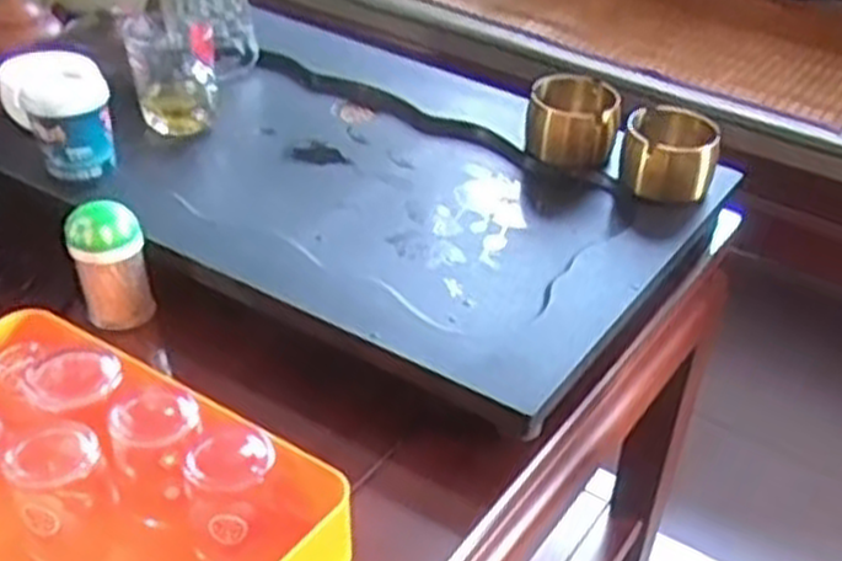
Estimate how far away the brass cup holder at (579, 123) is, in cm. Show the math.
Endpoints: (573, 73), (573, 173)
True size: about 8.6 cm
Size in the image = 173 - 73 = 100 px
Focal length: about 970 px
Depth = focal length * true size / size in the image = 970 * 8.6 / 100 = 83.4 cm
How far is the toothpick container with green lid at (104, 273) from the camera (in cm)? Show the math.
Endpoints: (93, 200), (131, 331)
True size: about 9.7 cm
Size in the image = sqrt((131 - 93)^2 + (331 - 200)^2) = 136 px
Depth = focal length * true size / size in the image = 970 * 9.7 / 136 = 69.2 cm
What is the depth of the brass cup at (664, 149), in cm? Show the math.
Endpoints: (670, 104), (670, 205)
True size: about 8.3 cm
Size in the image = 205 - 104 = 101 px
Depth = focal length * true size / size in the image = 970 * 8.3 / 101 = 79.7 cm
